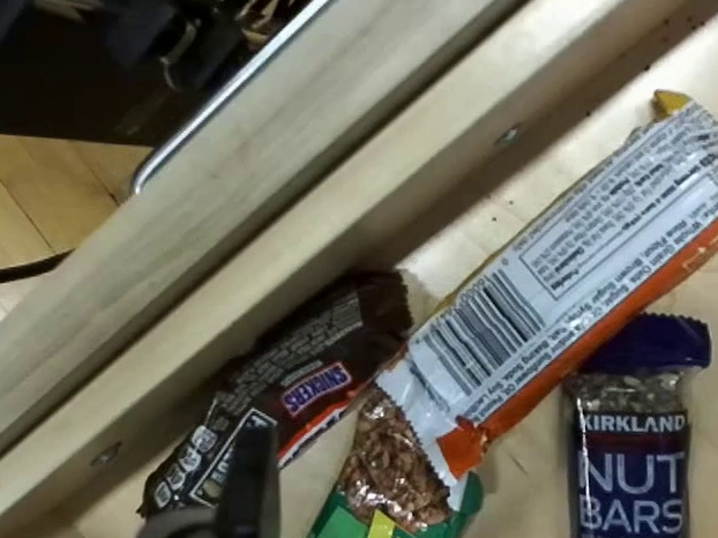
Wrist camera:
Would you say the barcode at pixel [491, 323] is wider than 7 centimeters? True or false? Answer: false
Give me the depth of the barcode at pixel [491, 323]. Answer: 24.1 centimeters
